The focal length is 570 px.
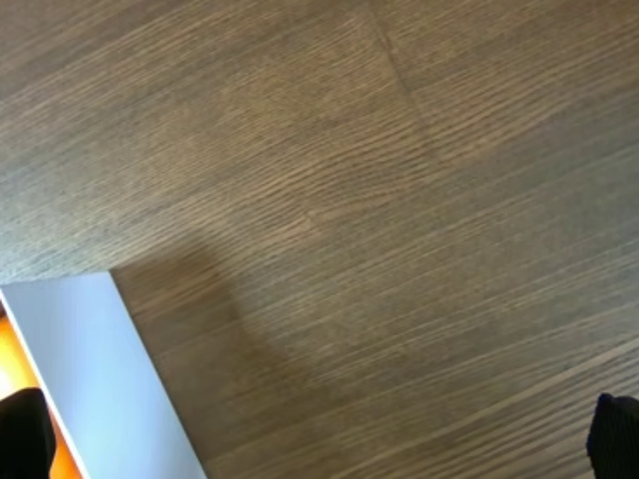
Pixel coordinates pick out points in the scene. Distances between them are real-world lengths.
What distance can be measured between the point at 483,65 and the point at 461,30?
0.02 metres

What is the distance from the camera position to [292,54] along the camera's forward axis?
1.008 ft

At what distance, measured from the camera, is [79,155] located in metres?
0.32

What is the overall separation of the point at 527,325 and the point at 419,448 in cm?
8.6

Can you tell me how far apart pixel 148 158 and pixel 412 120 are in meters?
0.15

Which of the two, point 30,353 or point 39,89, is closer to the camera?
point 30,353

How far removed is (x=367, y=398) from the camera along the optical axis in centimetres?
30.3

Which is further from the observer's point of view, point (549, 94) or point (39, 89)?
point (39, 89)

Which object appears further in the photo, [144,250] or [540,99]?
[144,250]

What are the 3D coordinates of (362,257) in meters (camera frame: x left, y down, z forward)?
(-0.023, 0.009, 0.303)

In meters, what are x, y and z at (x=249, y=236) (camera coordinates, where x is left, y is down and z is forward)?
(0.038, -0.002, 0.311)

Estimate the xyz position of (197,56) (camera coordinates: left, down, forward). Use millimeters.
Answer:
(69, -103, 314)

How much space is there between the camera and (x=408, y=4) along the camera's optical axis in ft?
0.98

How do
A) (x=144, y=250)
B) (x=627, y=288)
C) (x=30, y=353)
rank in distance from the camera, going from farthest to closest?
(x=144, y=250)
(x=627, y=288)
(x=30, y=353)

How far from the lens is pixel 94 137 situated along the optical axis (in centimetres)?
32.2

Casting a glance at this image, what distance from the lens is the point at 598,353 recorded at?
288 millimetres

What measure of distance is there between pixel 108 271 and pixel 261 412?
0.379 feet

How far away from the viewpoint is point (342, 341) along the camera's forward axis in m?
0.30

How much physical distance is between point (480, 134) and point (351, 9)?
98 mm

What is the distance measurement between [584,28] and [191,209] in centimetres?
23.3

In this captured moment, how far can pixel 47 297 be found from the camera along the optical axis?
254 millimetres

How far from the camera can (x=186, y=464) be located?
29.9cm

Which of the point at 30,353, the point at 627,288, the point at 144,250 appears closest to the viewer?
the point at 30,353
